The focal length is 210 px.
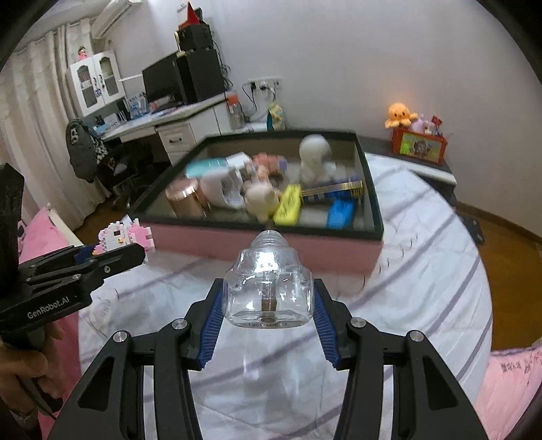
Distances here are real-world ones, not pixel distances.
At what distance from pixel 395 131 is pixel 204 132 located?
112.6 cm

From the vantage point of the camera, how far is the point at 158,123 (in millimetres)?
1061

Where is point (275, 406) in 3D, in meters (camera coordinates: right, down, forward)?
(0.006, 0.129, 0.114)

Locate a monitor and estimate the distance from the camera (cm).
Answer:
(159, 83), 121.6 cm

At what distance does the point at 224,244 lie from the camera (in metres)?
0.201

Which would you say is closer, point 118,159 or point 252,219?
point 252,219

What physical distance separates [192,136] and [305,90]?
0.770 meters

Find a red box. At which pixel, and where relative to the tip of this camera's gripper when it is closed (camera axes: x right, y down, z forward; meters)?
(418, 147), offset (0.837, -0.507, 0.730)

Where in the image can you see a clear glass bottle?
(267, 287)

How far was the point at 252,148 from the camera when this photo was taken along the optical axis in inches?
14.22

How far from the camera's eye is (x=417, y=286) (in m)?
0.160

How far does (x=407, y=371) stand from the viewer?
0.049 m

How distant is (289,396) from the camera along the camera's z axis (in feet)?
0.392

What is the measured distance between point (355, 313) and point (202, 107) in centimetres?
130.3

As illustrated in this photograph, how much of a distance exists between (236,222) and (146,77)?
6.410 feet

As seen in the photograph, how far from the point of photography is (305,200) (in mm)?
256

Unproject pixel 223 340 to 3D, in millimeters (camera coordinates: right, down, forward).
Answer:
(-37, 92, 159)

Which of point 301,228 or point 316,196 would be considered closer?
point 301,228

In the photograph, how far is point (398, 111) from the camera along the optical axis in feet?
2.705
